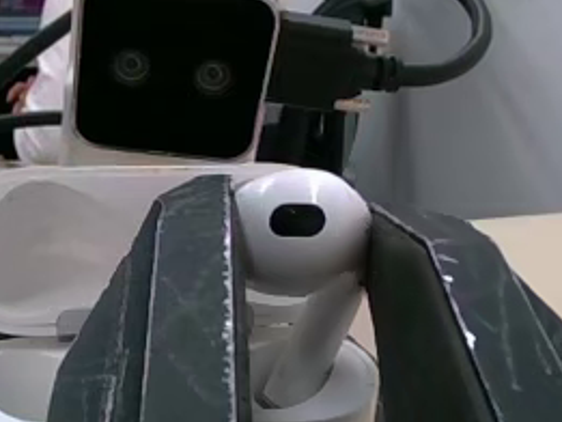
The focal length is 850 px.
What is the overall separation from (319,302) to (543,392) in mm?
41

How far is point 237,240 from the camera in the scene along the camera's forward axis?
0.283ft

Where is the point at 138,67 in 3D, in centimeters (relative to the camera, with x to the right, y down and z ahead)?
(-2.9, -2.9, 17.1)

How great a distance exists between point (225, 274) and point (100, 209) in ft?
0.27

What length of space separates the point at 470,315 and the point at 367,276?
0.096ft

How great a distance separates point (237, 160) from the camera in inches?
7.26

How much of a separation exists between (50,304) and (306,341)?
49 millimetres

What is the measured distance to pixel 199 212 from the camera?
0.08 metres

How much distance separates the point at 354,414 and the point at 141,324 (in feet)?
0.16

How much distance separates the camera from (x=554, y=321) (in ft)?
0.23

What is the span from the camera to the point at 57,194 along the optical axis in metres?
0.15

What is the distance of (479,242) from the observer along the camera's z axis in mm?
80

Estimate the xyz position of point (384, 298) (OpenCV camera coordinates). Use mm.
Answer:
(11, 9, 91)

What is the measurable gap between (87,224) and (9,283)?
1.8 centimetres

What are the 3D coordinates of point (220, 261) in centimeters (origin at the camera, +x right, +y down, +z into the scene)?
(-0.5, 0.4, 7.4)

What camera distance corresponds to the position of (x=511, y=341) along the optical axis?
0.07 m

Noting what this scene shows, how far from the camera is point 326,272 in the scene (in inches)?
3.83

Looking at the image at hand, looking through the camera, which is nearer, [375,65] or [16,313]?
[16,313]

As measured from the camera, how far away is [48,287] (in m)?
0.14
